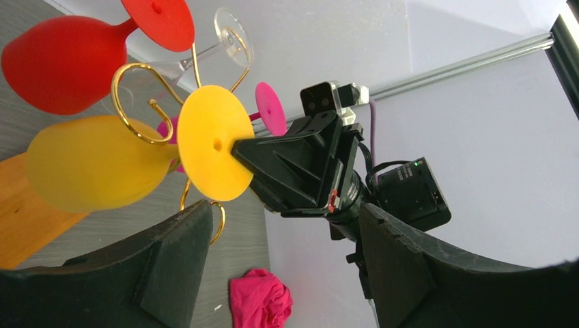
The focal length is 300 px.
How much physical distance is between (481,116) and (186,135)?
902mm

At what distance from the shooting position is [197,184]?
0.17m

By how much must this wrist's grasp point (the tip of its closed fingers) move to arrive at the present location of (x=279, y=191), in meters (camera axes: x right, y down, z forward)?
(-0.005, 0.002, 0.082)

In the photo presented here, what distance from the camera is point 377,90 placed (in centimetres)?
94.1

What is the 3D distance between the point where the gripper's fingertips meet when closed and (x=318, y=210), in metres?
0.09

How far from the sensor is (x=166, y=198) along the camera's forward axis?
636 mm

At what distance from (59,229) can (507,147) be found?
1.00 m

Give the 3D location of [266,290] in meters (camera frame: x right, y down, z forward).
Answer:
(-0.060, 0.332, 0.788)

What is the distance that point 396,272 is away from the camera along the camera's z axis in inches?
3.68

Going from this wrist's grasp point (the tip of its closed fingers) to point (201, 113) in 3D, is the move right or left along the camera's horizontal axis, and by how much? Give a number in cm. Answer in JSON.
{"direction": "left", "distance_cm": 5.0}

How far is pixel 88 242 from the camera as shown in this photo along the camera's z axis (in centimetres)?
46.4

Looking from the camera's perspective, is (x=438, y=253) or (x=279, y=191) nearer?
(x=438, y=253)

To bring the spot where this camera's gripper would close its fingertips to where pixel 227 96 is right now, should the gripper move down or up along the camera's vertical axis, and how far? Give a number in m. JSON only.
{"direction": "up", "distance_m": 0.065}

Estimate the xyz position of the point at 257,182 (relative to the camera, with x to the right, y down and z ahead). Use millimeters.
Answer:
(-25, 12, 228)

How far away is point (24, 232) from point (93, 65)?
0.27 m

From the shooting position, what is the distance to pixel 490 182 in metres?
0.78

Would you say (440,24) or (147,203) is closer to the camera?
(147,203)

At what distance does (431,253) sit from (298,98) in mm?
911

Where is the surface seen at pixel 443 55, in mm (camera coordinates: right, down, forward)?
(430, -309, 815)

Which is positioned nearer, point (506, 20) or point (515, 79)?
point (506, 20)

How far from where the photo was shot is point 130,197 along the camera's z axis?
0.23 m

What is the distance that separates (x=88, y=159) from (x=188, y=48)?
0.12m

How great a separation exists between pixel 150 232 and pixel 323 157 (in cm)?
18.3

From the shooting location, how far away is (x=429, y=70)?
34.70 inches

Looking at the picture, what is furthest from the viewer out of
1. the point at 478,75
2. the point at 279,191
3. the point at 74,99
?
the point at 478,75

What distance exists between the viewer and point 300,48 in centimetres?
73.4

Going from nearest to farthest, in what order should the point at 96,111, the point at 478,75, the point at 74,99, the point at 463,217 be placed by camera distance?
the point at 74,99, the point at 96,111, the point at 463,217, the point at 478,75
